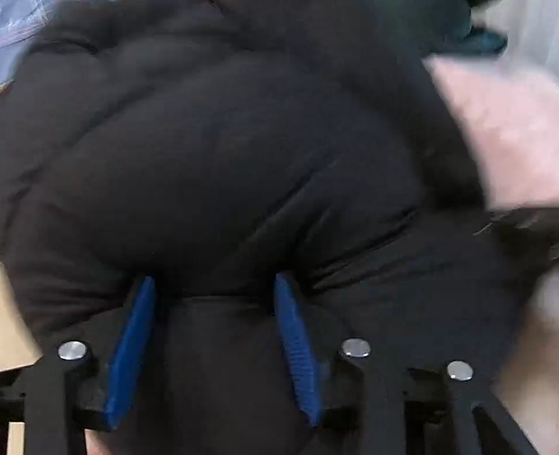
Point (179, 332) is at a depth of 11.0 cm.
Going straight from point (365, 297) to point (373, 332) covers 1.4 cm.
Point (60, 242) is at a depth of 10.9 cm.
The camera depth at point (373, 332) is 11.1 cm.
Point (365, 297) sits 12.0 cm from the camera.
Point (60, 242) and point (374, 228) sit about 11.2 cm from each other.
